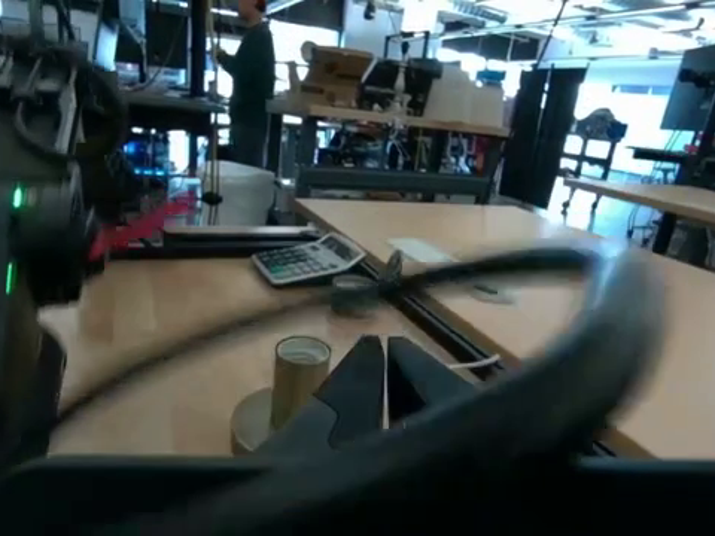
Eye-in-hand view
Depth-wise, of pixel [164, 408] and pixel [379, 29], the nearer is pixel [164, 408].
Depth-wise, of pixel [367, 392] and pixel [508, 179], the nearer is pixel [367, 392].
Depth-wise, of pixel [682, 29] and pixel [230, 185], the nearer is pixel [230, 185].
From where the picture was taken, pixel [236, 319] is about 0.53 m away.
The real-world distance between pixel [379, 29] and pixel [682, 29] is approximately 2.98 m.
